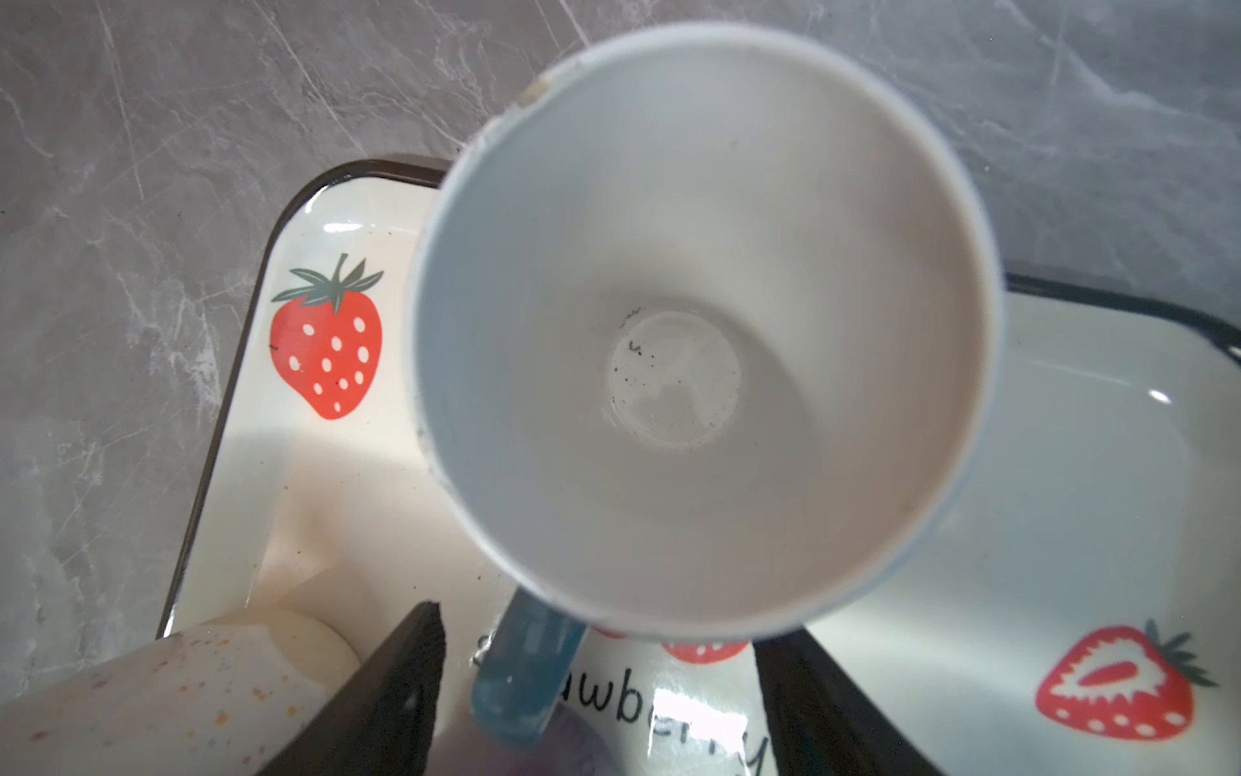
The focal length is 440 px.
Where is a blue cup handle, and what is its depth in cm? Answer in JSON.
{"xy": [524, 671], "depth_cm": 7.6}
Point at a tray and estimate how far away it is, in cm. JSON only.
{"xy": [1075, 471], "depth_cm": 14.0}
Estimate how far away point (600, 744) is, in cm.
15.3
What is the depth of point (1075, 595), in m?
0.137
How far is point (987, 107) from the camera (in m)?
0.159
